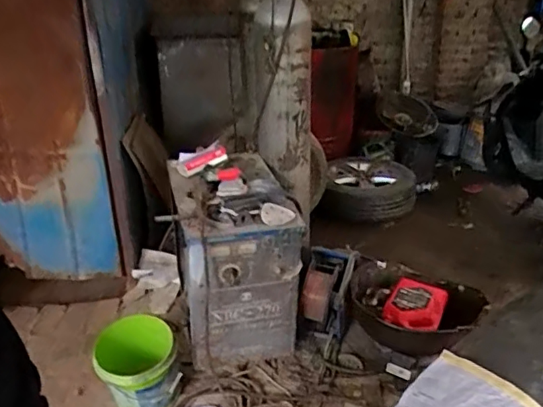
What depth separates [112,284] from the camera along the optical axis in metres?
2.385

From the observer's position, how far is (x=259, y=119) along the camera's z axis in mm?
2220

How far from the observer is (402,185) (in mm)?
2768

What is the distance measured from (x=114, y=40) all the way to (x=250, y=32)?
0.764 metres

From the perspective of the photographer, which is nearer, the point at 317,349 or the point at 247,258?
the point at 247,258

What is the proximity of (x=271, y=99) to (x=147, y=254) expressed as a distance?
3.014ft

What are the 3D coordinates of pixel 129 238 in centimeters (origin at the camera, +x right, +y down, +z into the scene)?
(-62.1, 15.1, 232.8)

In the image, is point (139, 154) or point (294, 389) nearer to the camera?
point (294, 389)

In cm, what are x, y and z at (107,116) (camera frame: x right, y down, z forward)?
(-70.0, -37.2, 228.0)

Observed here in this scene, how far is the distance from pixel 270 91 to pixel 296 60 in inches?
6.54

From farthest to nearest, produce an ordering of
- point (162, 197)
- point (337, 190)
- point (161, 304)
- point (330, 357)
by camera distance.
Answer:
point (337, 190) > point (162, 197) > point (161, 304) > point (330, 357)

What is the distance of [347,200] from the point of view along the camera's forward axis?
110.79 inches

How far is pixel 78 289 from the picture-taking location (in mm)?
2353

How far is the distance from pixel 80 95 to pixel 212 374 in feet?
3.835

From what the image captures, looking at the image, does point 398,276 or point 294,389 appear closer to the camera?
point 294,389

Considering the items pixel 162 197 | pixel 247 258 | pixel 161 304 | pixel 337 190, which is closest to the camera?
pixel 247 258

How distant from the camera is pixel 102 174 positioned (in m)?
2.238

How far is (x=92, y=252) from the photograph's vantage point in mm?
2279

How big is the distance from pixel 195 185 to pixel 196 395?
726 millimetres

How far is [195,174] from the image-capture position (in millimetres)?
1906

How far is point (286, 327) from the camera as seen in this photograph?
6.134ft

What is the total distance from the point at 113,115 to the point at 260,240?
107.2 cm

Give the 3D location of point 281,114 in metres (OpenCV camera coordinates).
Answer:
(0.039, -0.355, 2.126)
